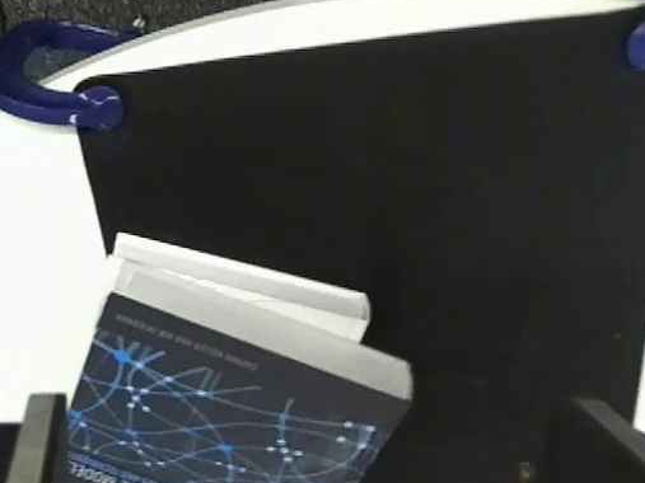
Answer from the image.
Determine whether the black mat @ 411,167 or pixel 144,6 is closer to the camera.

The black mat @ 411,167.

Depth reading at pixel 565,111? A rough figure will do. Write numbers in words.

Fifty-eight centimetres.

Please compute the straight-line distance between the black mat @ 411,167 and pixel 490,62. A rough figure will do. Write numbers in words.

Eight centimetres.

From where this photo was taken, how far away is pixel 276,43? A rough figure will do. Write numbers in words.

Fifty-six centimetres.

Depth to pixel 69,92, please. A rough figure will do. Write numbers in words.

Fifty-five centimetres.

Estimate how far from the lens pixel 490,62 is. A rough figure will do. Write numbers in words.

Fifty-seven centimetres.

